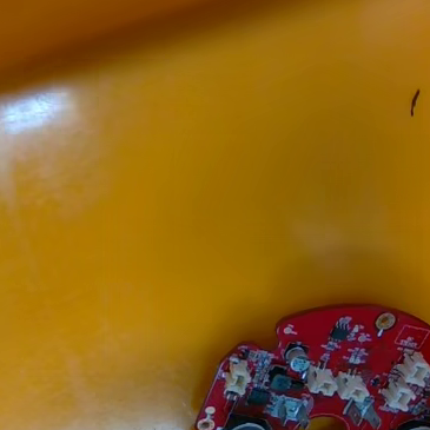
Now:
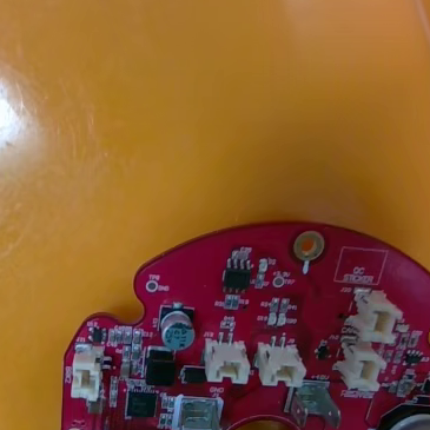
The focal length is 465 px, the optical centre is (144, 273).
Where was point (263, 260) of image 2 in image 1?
[356, 325]
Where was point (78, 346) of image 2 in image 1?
[232, 359]
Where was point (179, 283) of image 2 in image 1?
[303, 330]
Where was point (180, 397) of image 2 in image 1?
[282, 396]
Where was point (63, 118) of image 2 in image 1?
[243, 210]
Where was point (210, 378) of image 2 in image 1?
[311, 390]
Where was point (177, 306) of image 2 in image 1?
[298, 344]
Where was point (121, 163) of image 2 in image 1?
[273, 244]
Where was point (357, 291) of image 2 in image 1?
[406, 350]
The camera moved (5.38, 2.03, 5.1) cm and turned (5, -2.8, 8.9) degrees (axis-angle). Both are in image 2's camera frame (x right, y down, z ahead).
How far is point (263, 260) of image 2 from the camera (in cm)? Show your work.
Match in image 1: (356, 325)
Lens distortion: small
Without the rotation = (356, 325) rotated by (-5, 2.8, -8.9) degrees = (395, 332)
Parallax in x = 395 - 263 = 132 px
Pixels from centre = 395 - 144 = 251 px
Depth = (focal length × move right - pixels from centre × move ahead) / parallax = (465 × 5.38 - 251 × 5.1) / 132 = (2501.7 - 1280.1) / 132 = 1221.6 / 132 = 9.3 cm
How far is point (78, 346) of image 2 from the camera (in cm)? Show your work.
Match in image 1: (232, 359)
Lens distortion: small
Without the rotation = (232, 359) rotated by (-5, 2.8, -8.9) degrees = (274, 386)
Parallax in x = 274 - 78 = 196 px
Pixels from centre = 274 - 144 = 130 px
Depth = (focal length × move right - pixels from centre × move ahead) / parallax = (465 × 5.38 - 130 × 5.1) / 196 = (2501.7 - 663) / 196 = 1838.7 / 196 = 9.4 cm
